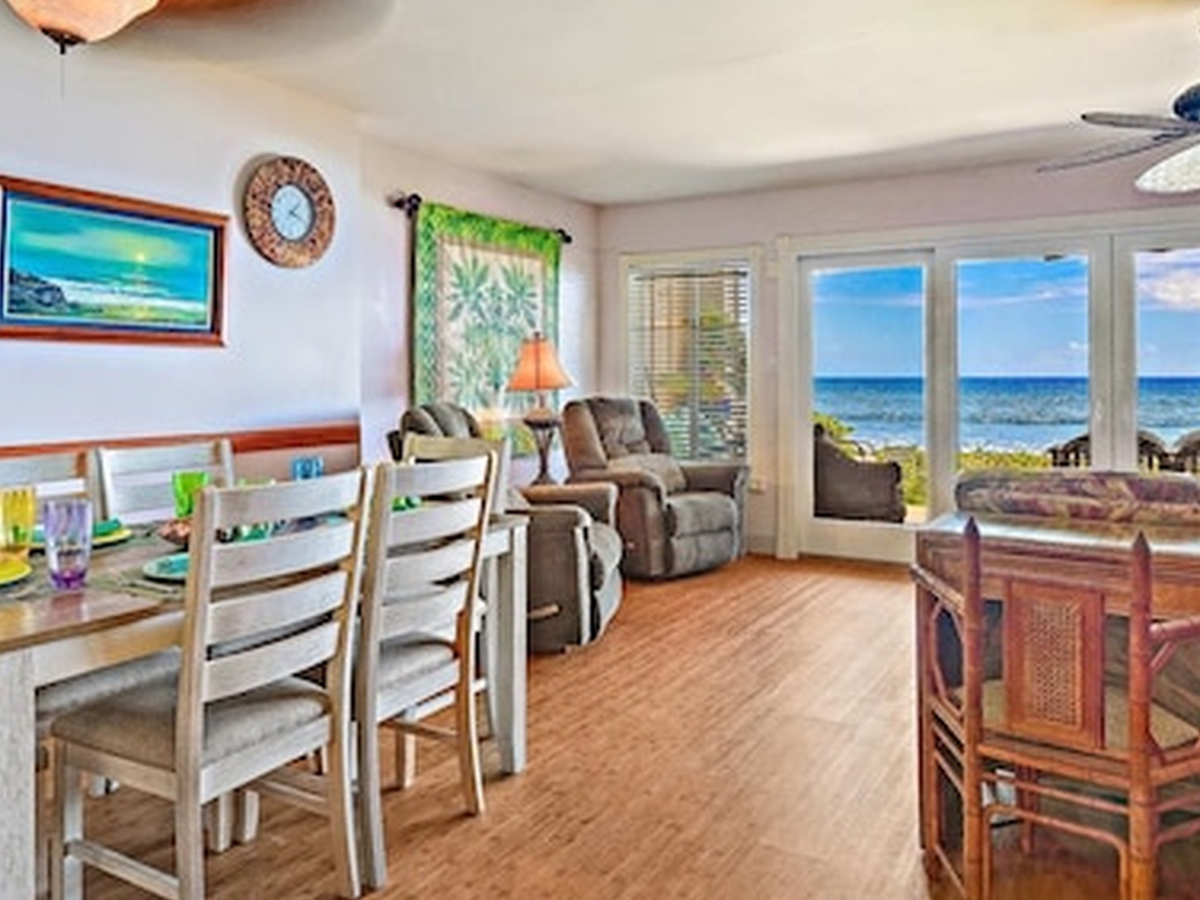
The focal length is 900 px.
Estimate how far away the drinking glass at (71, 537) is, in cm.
191.6
